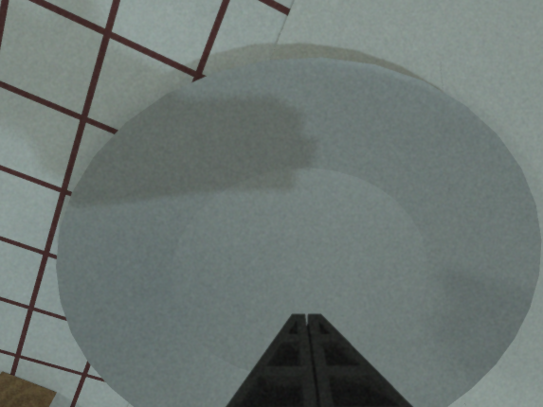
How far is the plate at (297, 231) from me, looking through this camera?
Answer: About 20.9 centimeters from the camera.
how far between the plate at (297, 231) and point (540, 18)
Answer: Just about 14.4 centimeters.
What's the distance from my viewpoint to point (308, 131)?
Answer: About 17.9 centimeters from the camera.
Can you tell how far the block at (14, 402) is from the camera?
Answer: Approximately 24.8 centimeters.
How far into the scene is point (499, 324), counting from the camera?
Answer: Point (499, 324) sits about 22.2 centimeters away.
